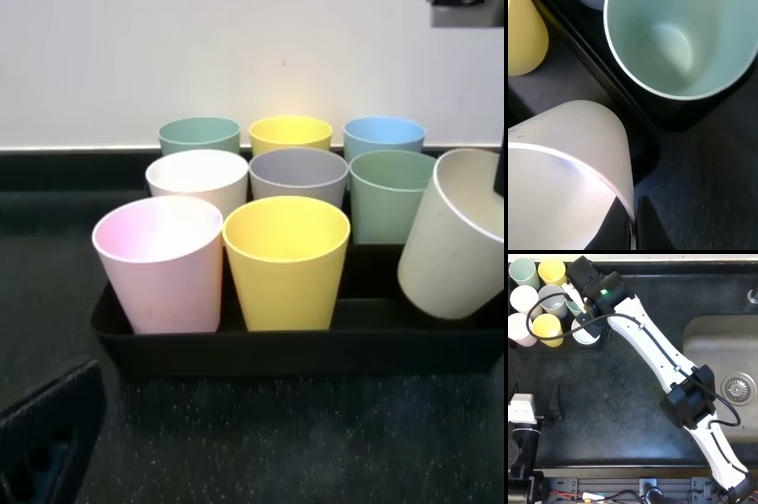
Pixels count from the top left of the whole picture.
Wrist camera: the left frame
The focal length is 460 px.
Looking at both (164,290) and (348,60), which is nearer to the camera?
(164,290)

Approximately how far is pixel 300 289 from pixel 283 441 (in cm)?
8.4

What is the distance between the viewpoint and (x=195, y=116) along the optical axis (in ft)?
1.445

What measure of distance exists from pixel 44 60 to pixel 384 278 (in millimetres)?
379

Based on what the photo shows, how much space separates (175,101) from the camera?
0.466m

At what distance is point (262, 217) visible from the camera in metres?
0.296

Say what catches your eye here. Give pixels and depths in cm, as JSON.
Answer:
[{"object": "cup", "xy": [468, 251], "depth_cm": 21.7}, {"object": "tray", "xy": [305, 348], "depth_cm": 26.6}]

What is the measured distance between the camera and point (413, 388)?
0.887ft

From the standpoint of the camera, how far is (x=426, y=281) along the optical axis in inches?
9.89

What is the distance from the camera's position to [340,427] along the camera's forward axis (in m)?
0.252

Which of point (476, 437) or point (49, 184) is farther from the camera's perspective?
point (49, 184)

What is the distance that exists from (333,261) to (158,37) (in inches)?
12.01

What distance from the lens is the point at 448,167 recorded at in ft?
0.819

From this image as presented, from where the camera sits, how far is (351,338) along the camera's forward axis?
25.9cm

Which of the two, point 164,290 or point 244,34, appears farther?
point 244,34

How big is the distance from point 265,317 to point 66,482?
0.187 metres

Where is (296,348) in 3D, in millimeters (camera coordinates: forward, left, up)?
(267, -27, -57)

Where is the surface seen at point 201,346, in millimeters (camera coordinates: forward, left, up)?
(267, 29, -55)
